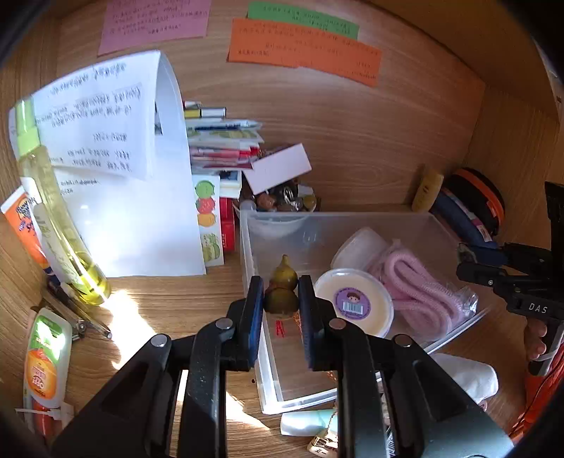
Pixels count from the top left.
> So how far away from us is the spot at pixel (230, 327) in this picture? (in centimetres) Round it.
about 7 centimetres
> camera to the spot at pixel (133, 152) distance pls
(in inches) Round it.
about 3 inches
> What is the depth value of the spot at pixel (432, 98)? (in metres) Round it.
about 0.25 metres
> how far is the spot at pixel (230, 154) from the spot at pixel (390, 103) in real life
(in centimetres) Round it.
about 26 centimetres
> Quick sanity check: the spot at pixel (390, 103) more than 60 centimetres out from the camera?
no
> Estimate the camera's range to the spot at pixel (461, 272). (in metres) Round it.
about 0.19 metres
